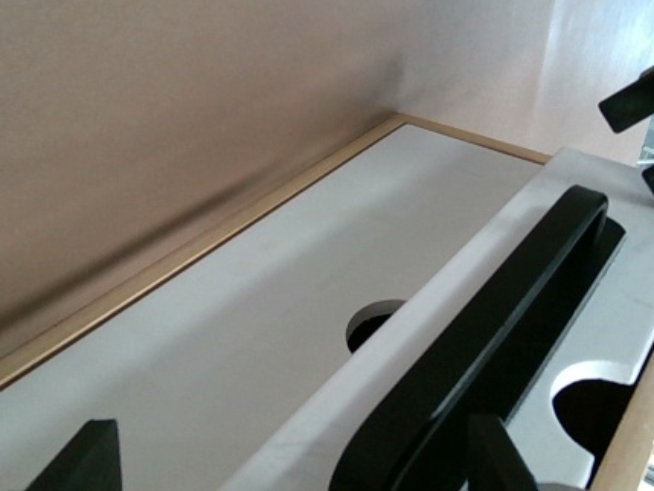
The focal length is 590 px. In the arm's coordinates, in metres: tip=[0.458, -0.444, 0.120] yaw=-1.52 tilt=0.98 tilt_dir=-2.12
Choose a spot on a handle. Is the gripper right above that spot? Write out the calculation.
Handle: pixel (482, 337)
Going straight down, the gripper lands at: (296, 428)
Error right in the image: about 0.060 m
Error up in the image: about 0.002 m
Image right, in the arm's axes = (cos(yaw), sin(yaw)) = (cos(-1.52), sin(-1.52)) = (0.051, -0.999)
Image up, in the arm's axes = (-sin(yaw), cos(yaw)) = (0.999, 0.051)
Move = error right * image right + error up * image up = 0.060 * (0.051, -0.999) + 0.002 * (0.999, 0.051) = (0.005, -0.060) m
Goal = tip + move = (0.458, -0.444) + (0.005, -0.060) = (0.463, -0.504) m
Length of the move = sqrt(0.005^2 + (-0.060)^2) = 0.060 m
Lined up (within 0.02 m)? 0.060 >= 0.02, so no
